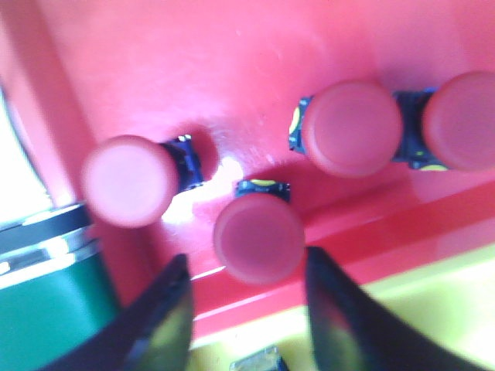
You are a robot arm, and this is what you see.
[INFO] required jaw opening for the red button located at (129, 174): 4 centimeters
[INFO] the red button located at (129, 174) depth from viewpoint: 15 centimeters
